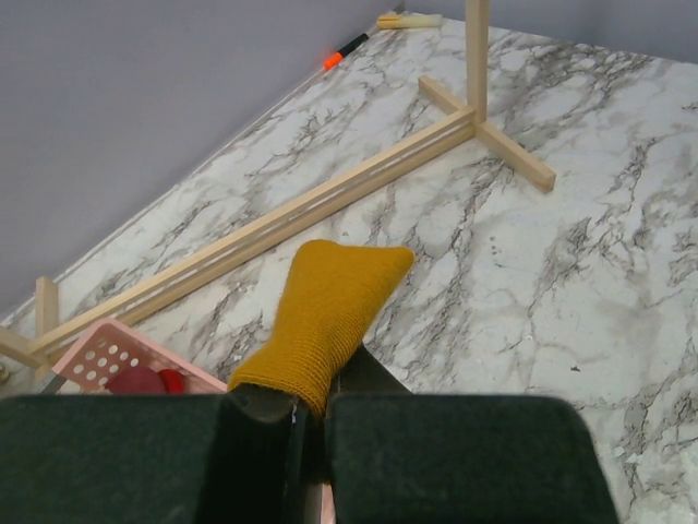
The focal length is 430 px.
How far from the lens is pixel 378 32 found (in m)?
0.78

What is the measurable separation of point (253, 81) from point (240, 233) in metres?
0.32

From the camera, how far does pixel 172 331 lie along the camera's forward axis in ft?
1.60

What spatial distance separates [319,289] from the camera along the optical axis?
125mm

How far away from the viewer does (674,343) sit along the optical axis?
35.6 cm

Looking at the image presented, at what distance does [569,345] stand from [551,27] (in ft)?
1.80

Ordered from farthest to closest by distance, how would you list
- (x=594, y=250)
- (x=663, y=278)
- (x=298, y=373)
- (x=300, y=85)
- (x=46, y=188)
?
(x=300, y=85)
(x=46, y=188)
(x=594, y=250)
(x=663, y=278)
(x=298, y=373)

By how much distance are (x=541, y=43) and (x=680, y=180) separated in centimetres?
32.3

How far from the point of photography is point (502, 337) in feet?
1.29

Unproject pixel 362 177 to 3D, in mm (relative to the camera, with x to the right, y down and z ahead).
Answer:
(12, -108, 512)

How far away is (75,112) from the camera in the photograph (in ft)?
1.72

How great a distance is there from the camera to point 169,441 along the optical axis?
1.24 inches

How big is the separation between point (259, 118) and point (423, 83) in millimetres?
273

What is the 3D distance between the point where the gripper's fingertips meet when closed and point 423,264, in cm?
32.4

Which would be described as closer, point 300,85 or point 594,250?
point 594,250

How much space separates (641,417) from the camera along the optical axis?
1.085 ft

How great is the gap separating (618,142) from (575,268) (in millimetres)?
191

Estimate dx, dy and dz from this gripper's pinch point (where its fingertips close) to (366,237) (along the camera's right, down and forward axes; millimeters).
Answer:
(23, -54, 352)

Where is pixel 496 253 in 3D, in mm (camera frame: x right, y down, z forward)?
(151, -14, 447)

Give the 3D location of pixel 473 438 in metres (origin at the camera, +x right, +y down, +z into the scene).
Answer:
(0.009, 0.013, 0.032)

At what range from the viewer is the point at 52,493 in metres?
0.03

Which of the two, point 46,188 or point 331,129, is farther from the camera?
point 331,129

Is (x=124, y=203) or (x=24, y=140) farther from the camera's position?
(x=124, y=203)

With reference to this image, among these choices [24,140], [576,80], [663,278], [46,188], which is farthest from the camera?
[576,80]

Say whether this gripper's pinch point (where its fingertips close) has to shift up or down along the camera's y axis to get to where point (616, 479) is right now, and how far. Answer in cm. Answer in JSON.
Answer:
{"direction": "down", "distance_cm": 13.8}

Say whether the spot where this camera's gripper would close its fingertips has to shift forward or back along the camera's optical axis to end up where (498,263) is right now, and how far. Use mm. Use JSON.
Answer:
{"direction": "forward", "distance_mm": 291}

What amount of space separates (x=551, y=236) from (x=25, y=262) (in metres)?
0.65
